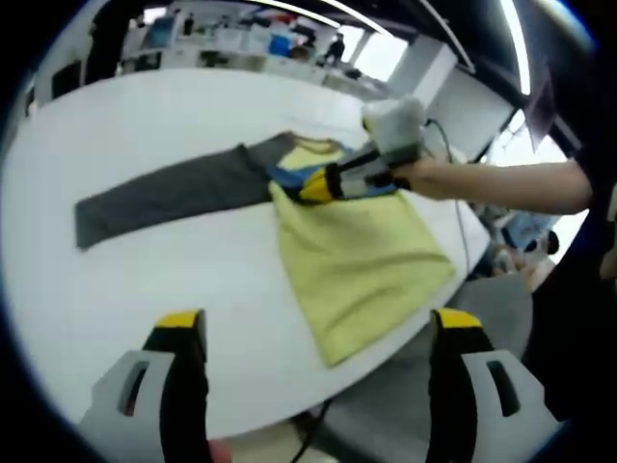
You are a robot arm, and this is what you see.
What distance separates pixel (356,208) from the long grey sleeve at (168,193)? No need to be exact. Don't use digits.
twelve inches
Estimate depth: the white table at (146,279). No need to be exact. Don't use digits.
six inches
how far is pixel (389,104) from the white table at (146,279) in real life
No need to be exact. Don't use digits.
thirteen inches
